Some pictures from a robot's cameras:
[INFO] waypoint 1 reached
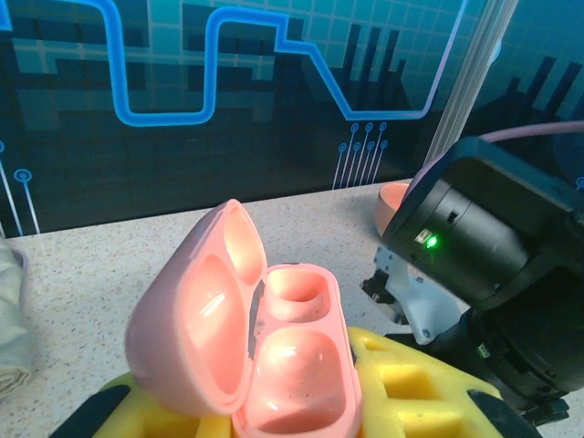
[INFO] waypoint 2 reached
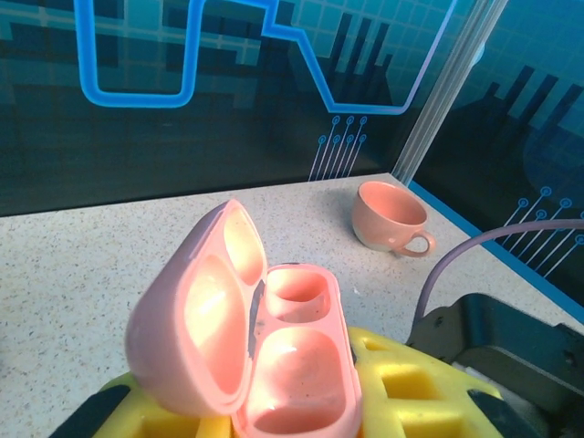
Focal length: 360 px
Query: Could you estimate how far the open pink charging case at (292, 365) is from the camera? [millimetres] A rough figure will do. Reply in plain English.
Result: About 71 mm from the camera.
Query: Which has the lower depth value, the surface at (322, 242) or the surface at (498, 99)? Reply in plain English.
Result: That would be the surface at (322, 242).
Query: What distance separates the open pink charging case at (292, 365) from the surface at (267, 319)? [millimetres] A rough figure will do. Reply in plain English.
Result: roughly 12 mm
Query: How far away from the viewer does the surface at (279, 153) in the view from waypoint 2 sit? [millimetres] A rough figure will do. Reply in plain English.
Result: That's 624 mm.
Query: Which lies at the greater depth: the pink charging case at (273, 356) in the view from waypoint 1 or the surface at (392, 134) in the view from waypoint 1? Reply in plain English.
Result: The surface at (392, 134) in the view from waypoint 1, by depth.
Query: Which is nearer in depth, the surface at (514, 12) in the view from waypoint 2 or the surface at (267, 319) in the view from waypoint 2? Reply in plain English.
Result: The surface at (267, 319) in the view from waypoint 2 is closest.
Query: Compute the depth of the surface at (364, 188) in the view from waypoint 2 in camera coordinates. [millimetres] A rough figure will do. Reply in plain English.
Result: 578 mm from the camera.
